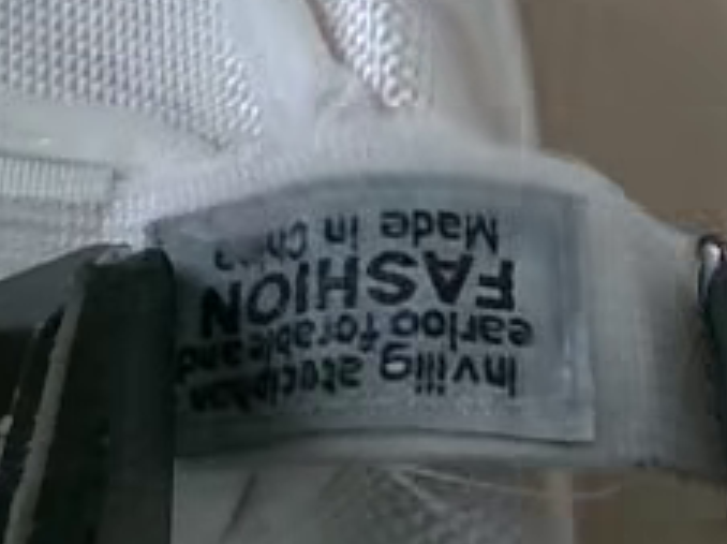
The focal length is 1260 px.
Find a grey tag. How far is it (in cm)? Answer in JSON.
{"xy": [349, 304], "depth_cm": 8.8}
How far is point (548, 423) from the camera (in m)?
0.084
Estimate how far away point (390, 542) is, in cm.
9.6
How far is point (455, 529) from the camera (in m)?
0.095
